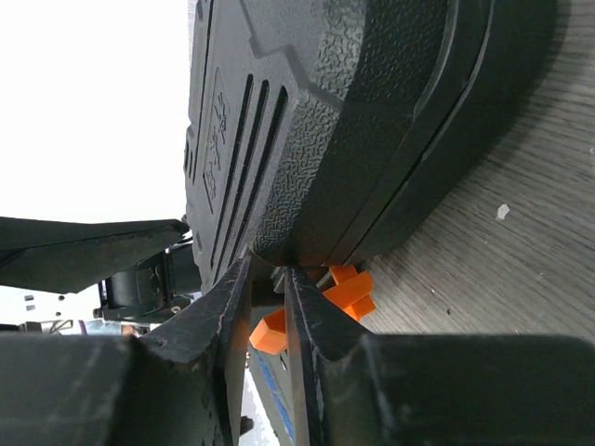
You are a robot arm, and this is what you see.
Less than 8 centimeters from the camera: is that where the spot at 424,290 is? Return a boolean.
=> False
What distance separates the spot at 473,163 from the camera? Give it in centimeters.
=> 13.5
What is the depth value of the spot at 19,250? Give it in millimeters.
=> 152
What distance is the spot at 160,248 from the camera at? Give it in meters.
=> 0.196
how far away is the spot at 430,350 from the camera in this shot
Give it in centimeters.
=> 3.4
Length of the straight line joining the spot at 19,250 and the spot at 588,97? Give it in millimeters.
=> 192
